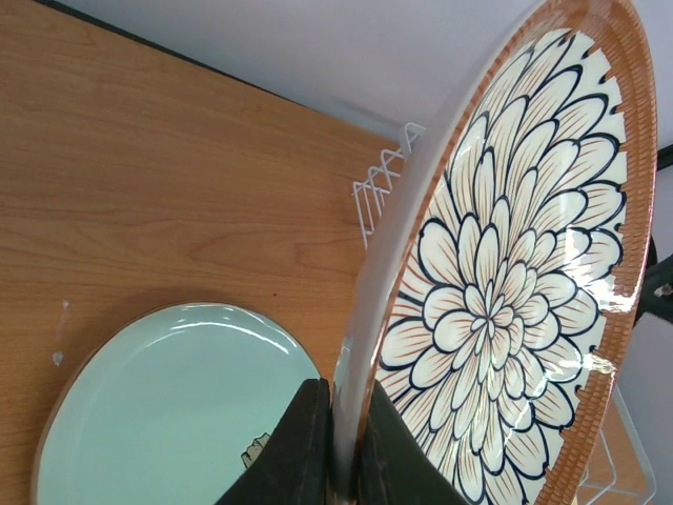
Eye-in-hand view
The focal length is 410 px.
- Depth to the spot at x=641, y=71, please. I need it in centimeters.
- ~15.1 cm
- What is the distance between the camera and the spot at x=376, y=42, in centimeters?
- ~45.2 cm
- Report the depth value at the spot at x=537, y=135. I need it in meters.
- ~0.150 m
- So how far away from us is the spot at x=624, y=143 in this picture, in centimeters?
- ~16.8 cm
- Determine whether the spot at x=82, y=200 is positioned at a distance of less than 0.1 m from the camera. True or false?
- false
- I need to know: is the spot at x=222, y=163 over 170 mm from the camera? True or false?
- true
